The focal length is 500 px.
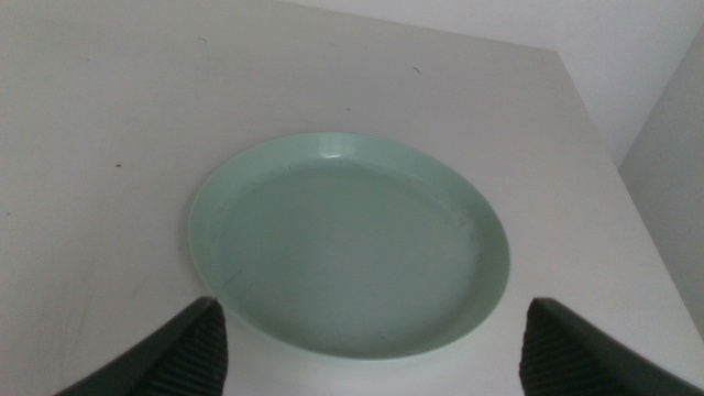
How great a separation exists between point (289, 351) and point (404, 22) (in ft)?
1.51

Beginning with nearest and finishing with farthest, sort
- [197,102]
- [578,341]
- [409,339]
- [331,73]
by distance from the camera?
[578,341], [409,339], [197,102], [331,73]

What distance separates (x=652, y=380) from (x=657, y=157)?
64.7cm

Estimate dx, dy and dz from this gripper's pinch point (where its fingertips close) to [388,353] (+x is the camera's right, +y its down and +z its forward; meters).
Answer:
(0.012, 0.050, 0.140)

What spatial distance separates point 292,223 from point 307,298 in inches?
2.30

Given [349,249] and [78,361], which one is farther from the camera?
[349,249]

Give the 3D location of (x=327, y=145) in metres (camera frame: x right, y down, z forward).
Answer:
(-0.019, -0.038, 0.369)

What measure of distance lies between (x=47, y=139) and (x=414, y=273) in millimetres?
265

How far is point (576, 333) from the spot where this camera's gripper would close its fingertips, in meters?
0.04

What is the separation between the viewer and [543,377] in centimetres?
10.7

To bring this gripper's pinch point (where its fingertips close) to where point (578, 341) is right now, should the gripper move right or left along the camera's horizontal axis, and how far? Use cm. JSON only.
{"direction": "right", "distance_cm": 3.6}

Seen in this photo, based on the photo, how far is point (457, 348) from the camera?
26.9cm

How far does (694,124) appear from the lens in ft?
1.87

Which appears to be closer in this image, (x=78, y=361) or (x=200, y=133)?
(x=78, y=361)

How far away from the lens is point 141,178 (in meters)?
0.33

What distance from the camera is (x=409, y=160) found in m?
0.37

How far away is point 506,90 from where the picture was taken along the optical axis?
0.51 meters

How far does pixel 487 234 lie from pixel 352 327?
11.2cm

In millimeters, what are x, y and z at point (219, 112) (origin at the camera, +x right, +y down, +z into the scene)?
(-107, -68, 400)

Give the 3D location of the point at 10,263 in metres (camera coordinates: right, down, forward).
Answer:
(-0.183, 0.036, 0.268)

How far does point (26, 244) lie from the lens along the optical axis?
27.8 cm

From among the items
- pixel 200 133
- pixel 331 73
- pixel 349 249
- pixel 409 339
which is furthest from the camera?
pixel 331 73

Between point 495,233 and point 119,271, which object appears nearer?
point 119,271

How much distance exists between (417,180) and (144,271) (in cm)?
19.2

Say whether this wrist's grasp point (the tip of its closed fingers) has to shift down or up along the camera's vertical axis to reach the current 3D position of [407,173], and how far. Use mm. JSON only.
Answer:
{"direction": "up", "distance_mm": 49}

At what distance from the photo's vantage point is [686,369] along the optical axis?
0.921 feet

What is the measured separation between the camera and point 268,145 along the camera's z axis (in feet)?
1.15
